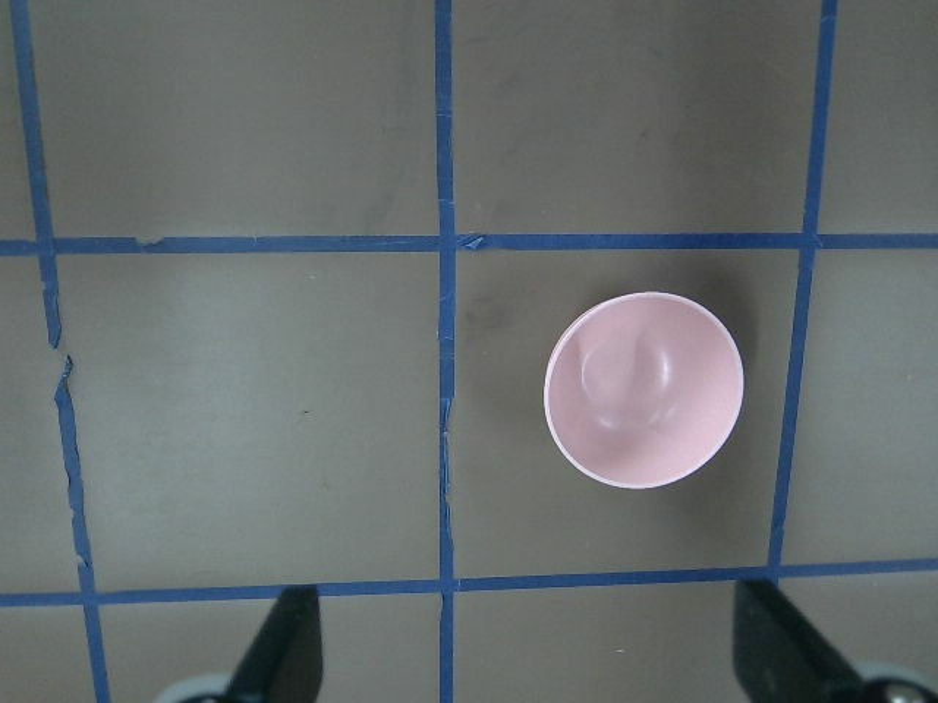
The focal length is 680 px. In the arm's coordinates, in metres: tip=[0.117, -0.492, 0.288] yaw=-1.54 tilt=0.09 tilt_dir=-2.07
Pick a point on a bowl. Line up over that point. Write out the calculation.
Bowl: at (642, 384)
Going straight down, the gripper lands at: (460, 378)
Gap right in the image: about 0.121 m
Gap up in the image: about -0.008 m
Image right, in the arm's axes = (cos(yaw), sin(yaw)) = (cos(-1.54), sin(-1.54)) = (0.031, -1.000)
Image up, in the arm's axes = (-sin(yaw), cos(yaw)) = (1.000, 0.031)
Move = gap right * image right + gap up * image up = 0.121 * (0.031, -1.000) + (-0.008) * (1.000, 0.031) = (-0.004, -0.121) m
Goal = tip + move = (0.117, -0.492) + (-0.004, -0.121) = (0.113, -0.613) m
Distance to move = sqrt((-0.004)^2 + (-0.121)^2) = 0.121 m
Lined up already (within 0.02 m)? 0.121 >= 0.02, so no
